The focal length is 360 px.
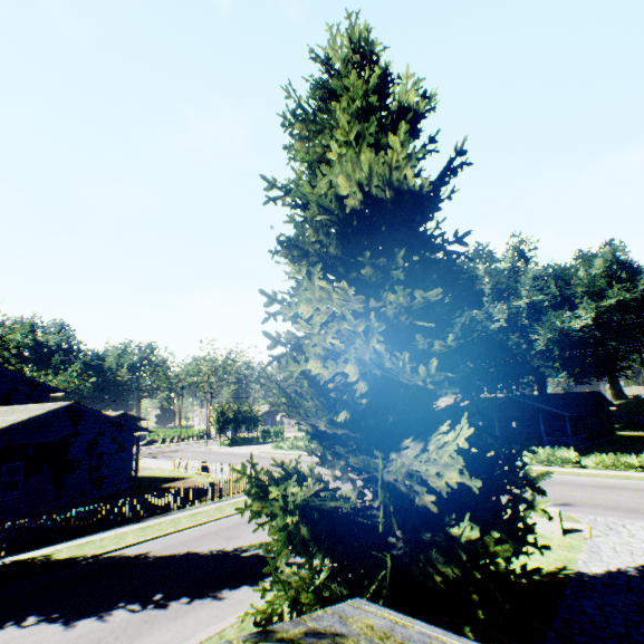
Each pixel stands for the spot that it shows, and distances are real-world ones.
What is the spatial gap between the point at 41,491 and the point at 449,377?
2360cm

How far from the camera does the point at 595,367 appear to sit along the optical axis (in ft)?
159

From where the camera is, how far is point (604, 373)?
50196 mm

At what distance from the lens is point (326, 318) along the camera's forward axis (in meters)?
9.40

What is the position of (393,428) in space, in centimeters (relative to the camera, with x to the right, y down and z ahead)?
(161, 239, 799)

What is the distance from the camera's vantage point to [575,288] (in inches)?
2155

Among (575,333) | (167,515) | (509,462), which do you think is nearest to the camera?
(509,462)

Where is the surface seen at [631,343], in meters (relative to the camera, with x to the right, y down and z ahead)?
(58.78, 4.11, 68.23)

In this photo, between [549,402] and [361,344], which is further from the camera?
[549,402]

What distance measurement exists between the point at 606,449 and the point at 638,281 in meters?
51.4

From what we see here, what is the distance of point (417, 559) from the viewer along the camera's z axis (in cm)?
642

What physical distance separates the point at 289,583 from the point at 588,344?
173 ft

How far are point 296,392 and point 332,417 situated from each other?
1852 mm

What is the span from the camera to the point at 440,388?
729cm

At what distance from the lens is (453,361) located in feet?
26.4

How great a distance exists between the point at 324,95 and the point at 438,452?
32.5 feet

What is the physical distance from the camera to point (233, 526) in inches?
693

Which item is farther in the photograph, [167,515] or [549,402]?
[549,402]

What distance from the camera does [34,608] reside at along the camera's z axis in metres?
10.7

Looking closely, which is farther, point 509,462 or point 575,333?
point 575,333

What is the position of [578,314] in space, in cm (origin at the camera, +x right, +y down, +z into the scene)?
(3548, -102, 4965)

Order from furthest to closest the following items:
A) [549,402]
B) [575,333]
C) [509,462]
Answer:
[575,333] > [549,402] > [509,462]

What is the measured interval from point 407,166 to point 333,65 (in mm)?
4932
